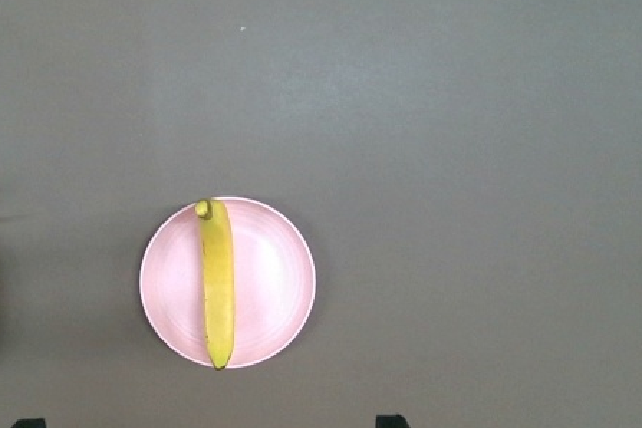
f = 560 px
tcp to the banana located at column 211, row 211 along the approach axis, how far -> The banana located at column 211, row 211: 40.7 cm.
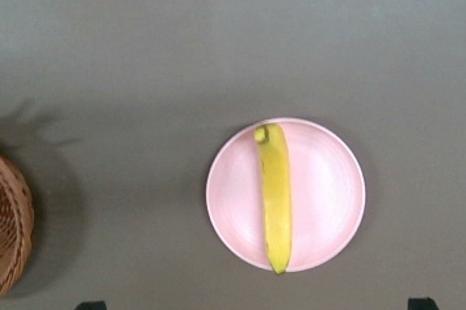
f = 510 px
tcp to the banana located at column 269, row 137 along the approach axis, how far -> The banana located at column 269, row 137: 40.9 cm.
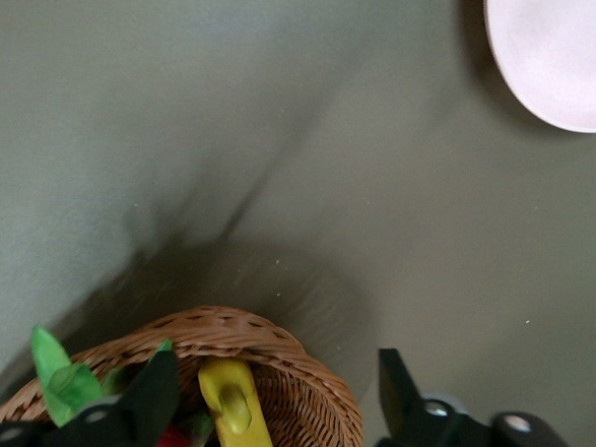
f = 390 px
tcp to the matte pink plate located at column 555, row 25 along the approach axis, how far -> The matte pink plate located at column 555, row 25: 9.7 cm.
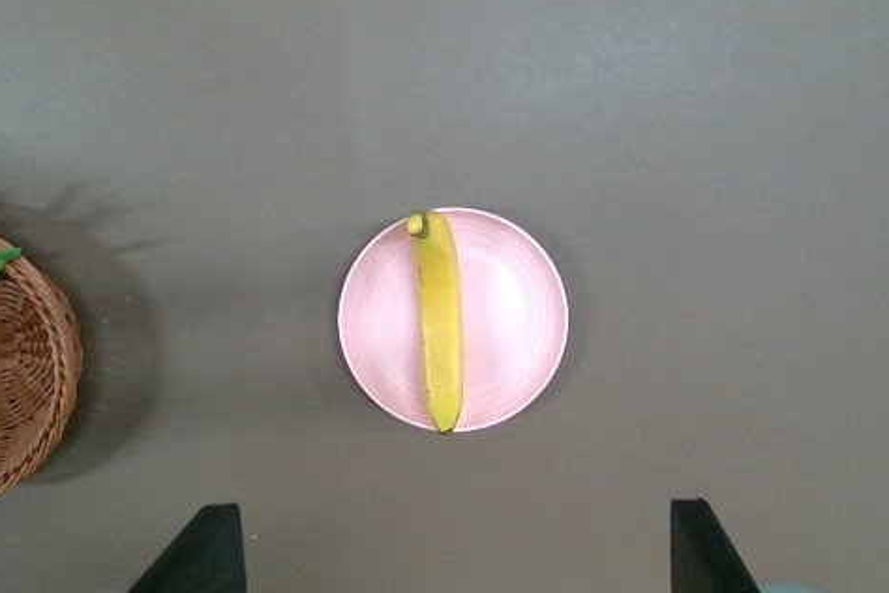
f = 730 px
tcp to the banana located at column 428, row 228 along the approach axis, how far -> The banana located at column 428, row 228: 40.7 cm.
